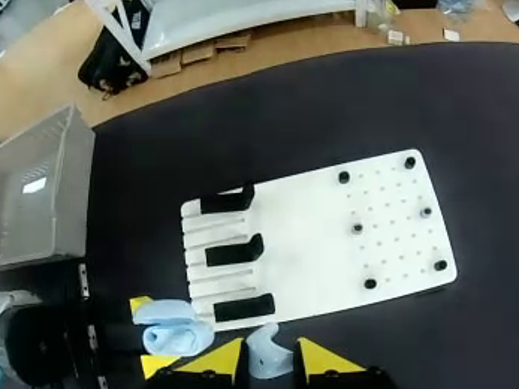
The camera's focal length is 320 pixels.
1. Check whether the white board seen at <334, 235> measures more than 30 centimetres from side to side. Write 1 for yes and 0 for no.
0
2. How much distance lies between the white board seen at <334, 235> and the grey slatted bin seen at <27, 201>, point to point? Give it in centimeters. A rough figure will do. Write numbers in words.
fifty-six centimetres
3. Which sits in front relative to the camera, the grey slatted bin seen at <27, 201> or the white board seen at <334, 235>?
the white board
